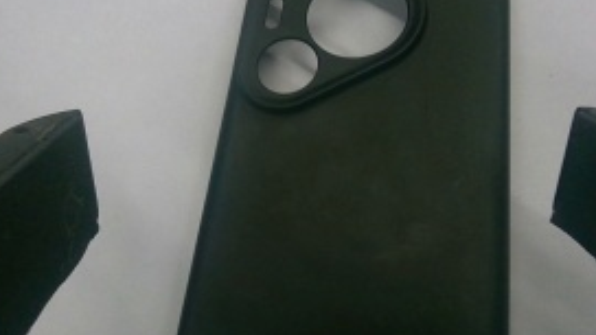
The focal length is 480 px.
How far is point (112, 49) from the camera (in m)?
0.165
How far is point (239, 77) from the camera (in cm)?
13.8
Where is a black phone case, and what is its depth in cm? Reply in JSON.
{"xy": [364, 189], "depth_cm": 12.0}
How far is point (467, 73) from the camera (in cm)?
12.6
